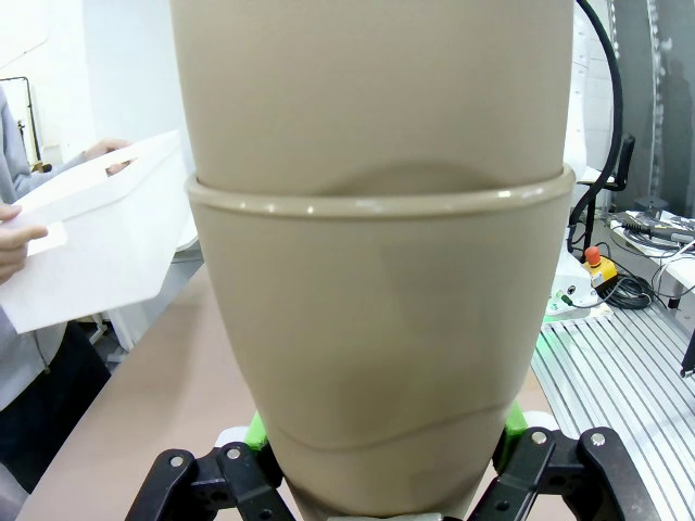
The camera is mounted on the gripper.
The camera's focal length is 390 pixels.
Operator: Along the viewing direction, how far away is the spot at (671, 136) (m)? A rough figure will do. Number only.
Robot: 2.3
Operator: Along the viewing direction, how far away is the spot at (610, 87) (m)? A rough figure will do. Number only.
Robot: 3.0
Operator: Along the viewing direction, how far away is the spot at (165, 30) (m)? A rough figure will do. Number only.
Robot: 2.1
